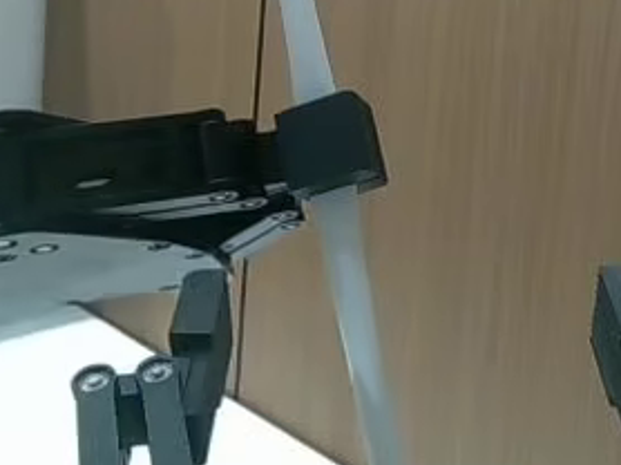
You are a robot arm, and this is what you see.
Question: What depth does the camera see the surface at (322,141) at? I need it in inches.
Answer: 7.2 inches

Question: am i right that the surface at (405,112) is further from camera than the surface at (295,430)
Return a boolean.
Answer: false

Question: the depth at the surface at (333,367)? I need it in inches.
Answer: 25.4 inches

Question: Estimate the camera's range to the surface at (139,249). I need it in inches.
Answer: 7.7 inches

